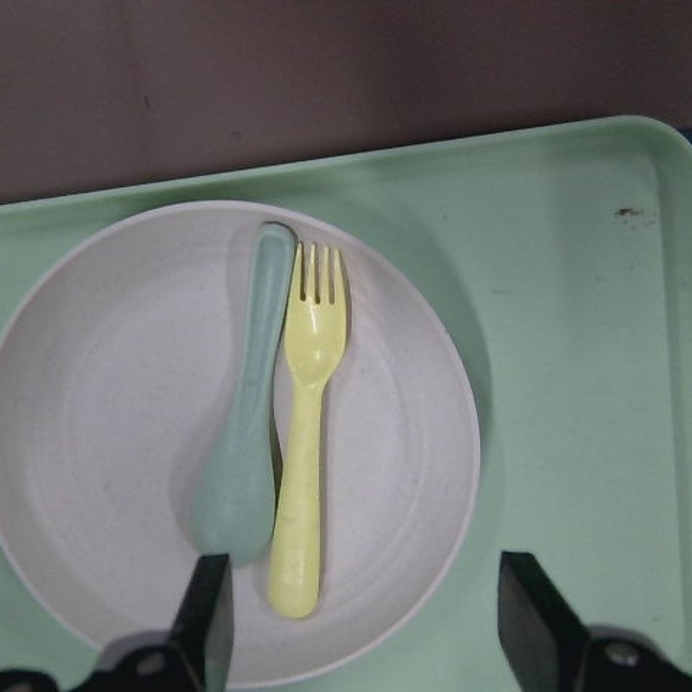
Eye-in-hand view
Tell me whether the jaws would still fall short of the fork at 316,309 once pushed 5 centimeters along their axis. (Y/N) Y
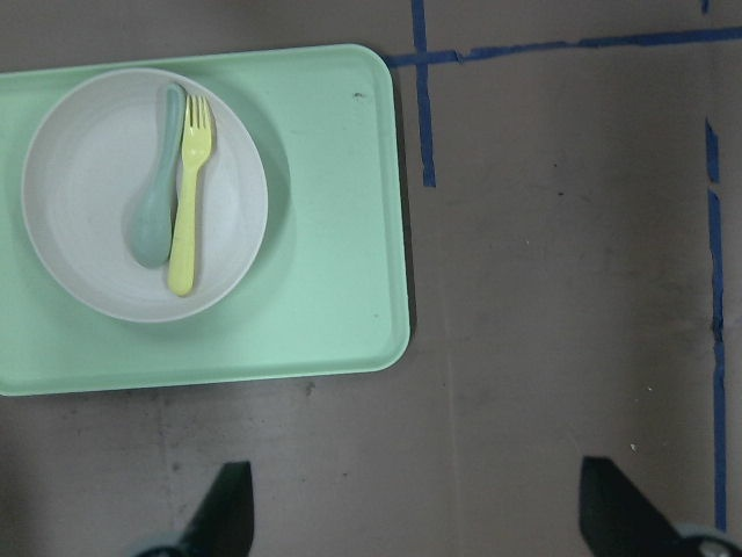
Tell me whether the jaws would still fall short of the plate at 91,159 once pushed 50 centimeters along their axis. (Y/N) N
